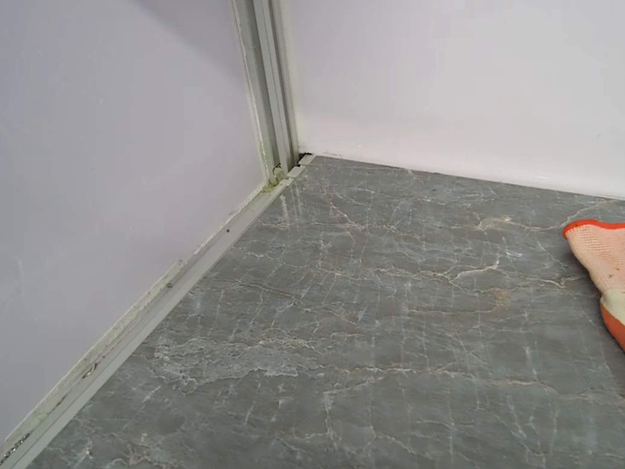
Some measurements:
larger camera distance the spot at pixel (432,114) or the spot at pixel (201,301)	the spot at pixel (432,114)
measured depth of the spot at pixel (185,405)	0.24 m
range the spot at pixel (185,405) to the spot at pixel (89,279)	0.13 m
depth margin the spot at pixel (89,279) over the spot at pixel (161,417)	0.08 m
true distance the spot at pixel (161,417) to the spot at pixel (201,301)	0.09 m
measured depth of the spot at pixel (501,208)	0.36 m
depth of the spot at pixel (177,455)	0.22 m
